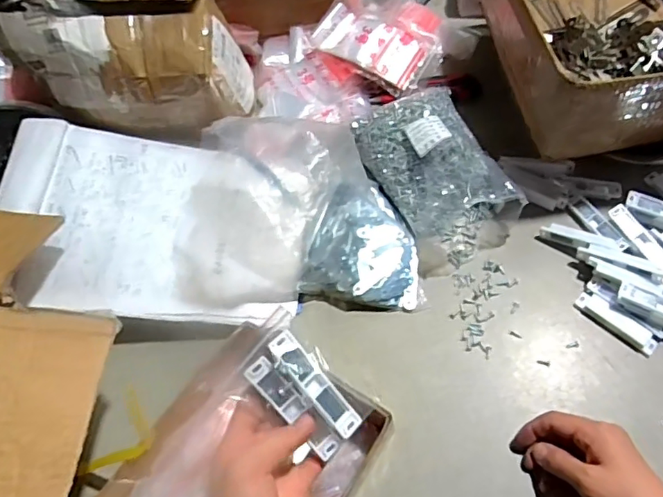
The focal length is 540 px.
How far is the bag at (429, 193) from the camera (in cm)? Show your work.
Edges: (389, 102), (471, 259)
True span: about 21.3 cm
Span in the image = sqrt((471 - 389)^2 + (259 - 102)^2) = 177 px
Depth = focal length * true span / span in the image = 540 * 21.3 / 177 = 65.0 cm
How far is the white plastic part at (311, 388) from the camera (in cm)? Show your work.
Edges: (273, 337), (353, 433)
True span: about 9.7 cm
Span in the image = sqrt((353 - 273)^2 + (433 - 337)^2) = 125 px
Depth = focal length * true span / span in the image = 540 * 9.7 / 125 = 41.9 cm
